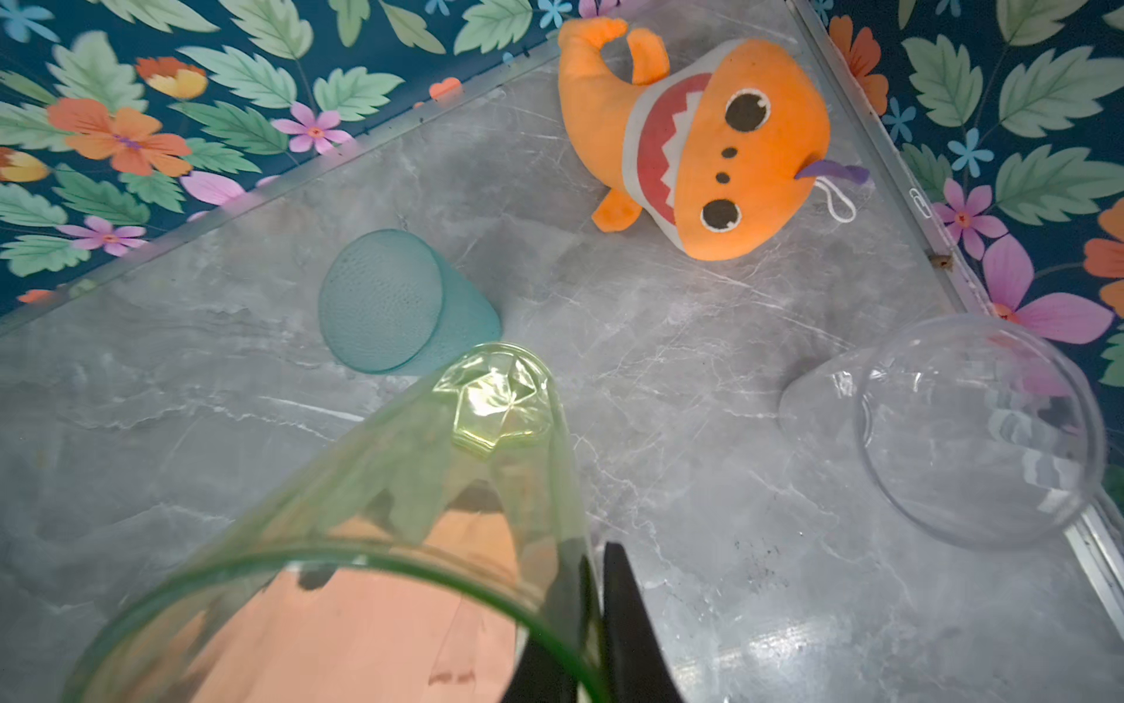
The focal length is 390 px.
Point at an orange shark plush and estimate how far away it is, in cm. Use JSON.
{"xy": [700, 142], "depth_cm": 23.3}
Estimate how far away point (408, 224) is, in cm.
36.2
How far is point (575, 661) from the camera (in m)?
0.066
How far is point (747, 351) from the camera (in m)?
0.299
